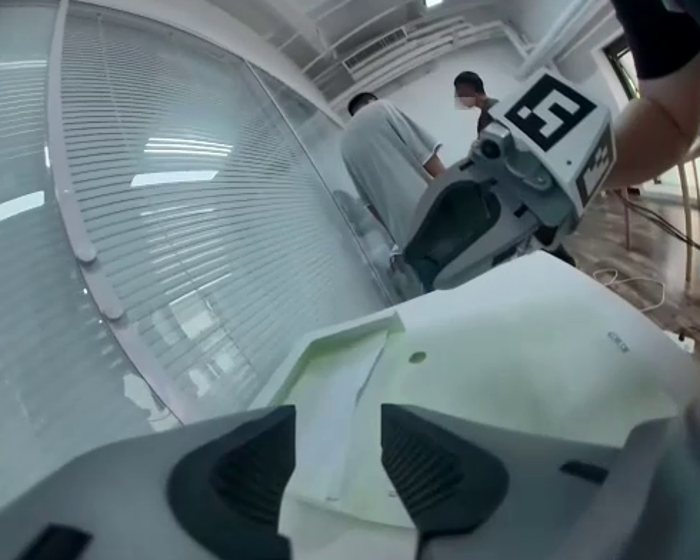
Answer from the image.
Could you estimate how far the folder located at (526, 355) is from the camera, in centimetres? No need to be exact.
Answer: ~22 centimetres.
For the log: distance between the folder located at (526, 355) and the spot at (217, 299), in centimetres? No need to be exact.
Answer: ~54 centimetres.
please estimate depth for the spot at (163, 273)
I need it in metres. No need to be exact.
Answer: ~0.32 metres.
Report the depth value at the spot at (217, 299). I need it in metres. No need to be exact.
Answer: ~0.40 metres.
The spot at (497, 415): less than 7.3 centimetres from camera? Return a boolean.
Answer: False
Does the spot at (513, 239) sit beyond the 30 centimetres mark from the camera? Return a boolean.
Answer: False
